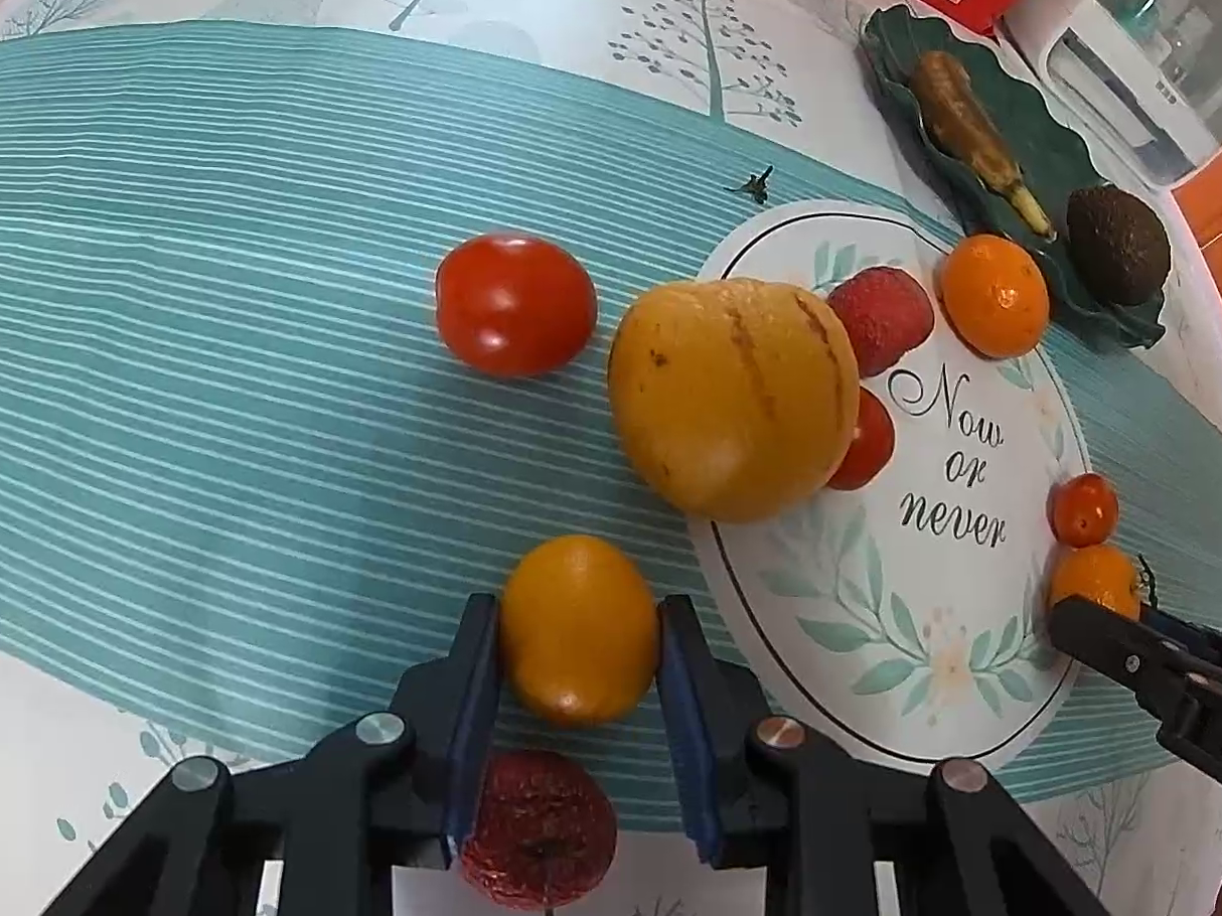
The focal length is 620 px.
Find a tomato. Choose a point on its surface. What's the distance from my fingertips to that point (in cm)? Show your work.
Where the fingertips would meet: pixel (568, 620), depth ≈ 13.1 cm
Tomato: pixel (515, 301), depth ≈ 12.6 cm
Ahead = object depth − fingertip depth = 12.6 − 13.1 = -0.5 cm
Right of the fingertips ≈ -1.1 cm
Down from the fingertips ≈ -6.8 cm
Straight-line distance = √(ahead² + right² + down²) = √((-0.5)² + (-1.1)² + (-6.8)²) = 6.9 cm
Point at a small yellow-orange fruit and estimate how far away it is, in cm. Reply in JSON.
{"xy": [578, 628], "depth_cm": 10.2}
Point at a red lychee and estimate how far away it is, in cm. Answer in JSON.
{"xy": [537, 829], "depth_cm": 9.3}
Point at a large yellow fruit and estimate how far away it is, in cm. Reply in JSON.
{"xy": [728, 397], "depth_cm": 10.5}
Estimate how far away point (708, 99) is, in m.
0.206
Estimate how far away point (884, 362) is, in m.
0.158
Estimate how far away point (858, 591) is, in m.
0.151
